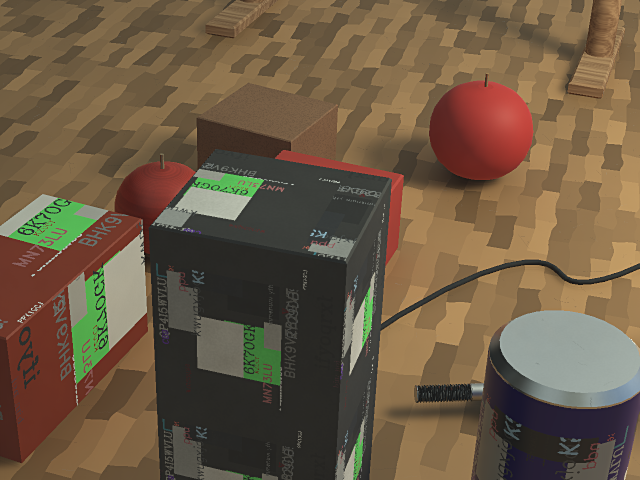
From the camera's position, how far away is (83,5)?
117.2cm

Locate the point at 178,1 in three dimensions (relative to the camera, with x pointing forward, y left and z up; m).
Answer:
(1.192, 0.144, 0.242)

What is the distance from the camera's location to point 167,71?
1036 millimetres

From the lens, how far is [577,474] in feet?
1.578

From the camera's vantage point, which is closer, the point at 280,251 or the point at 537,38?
the point at 280,251

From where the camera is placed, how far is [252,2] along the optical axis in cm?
115.9

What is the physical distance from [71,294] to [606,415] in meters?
0.281

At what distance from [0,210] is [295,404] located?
455mm

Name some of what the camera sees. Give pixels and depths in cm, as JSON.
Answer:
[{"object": "box", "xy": [63, 312], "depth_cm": 59.9}]

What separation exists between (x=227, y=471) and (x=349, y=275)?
4.11 inches

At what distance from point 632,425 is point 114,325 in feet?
0.983

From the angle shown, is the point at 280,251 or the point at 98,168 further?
the point at 98,168

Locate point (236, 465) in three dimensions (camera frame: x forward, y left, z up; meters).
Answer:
(0.445, 0.032, -0.086)

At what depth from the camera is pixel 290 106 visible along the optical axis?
0.847 meters

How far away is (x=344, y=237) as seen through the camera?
399 millimetres

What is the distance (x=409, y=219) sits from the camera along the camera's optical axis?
2.706 feet

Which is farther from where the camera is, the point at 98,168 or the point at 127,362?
the point at 98,168

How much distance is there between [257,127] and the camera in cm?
81.5
